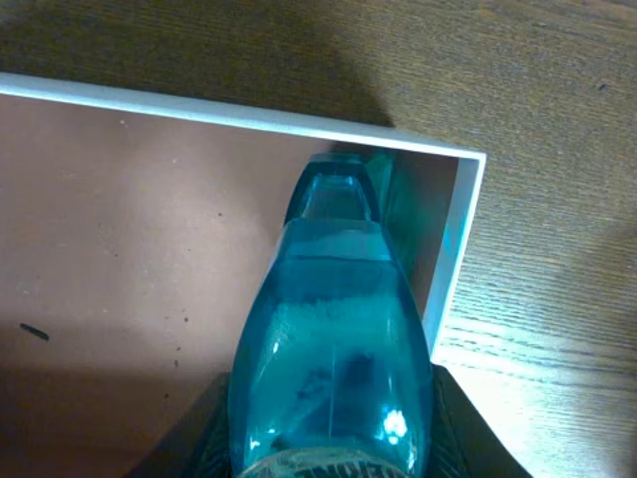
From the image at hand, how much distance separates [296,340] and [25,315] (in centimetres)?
19.6

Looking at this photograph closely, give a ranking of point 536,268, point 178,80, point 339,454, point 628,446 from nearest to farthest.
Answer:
point 339,454 < point 178,80 < point 536,268 < point 628,446

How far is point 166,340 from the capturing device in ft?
0.71

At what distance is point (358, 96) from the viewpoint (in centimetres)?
18.6

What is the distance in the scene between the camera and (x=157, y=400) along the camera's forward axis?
22.6 centimetres

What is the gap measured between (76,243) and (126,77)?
0.261ft

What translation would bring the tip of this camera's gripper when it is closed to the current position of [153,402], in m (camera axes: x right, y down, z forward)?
(-0.085, 0.053, 0.131)

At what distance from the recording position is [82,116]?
7.07 inches

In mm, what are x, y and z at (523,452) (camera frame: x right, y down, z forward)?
(120, 125, 254)

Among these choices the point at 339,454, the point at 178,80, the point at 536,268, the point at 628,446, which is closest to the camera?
the point at 339,454

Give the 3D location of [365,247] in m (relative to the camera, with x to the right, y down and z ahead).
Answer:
(0.009, 0.002, 0.084)

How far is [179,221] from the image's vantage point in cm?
19.7

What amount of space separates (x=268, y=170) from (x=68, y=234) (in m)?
0.10

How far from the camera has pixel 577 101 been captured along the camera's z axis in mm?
192

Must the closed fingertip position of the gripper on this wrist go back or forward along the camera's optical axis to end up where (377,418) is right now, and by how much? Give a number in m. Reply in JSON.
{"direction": "back", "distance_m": 0.027}

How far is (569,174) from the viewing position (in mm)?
203

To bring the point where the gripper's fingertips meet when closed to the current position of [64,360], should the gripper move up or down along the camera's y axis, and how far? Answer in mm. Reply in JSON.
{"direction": "down", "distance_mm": 28}

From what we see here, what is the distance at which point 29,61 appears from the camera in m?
0.17

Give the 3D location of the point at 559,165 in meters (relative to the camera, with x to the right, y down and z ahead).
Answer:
(0.111, -0.034, 0.201)

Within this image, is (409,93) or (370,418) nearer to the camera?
(370,418)

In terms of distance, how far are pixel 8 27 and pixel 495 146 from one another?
0.694 feet

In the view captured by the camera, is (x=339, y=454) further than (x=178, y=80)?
No

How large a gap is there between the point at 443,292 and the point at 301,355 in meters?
0.07

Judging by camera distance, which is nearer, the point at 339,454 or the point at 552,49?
the point at 339,454

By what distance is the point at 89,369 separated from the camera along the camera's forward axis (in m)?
0.22

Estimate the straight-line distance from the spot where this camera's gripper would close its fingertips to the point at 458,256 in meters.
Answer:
0.05

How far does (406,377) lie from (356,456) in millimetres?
15
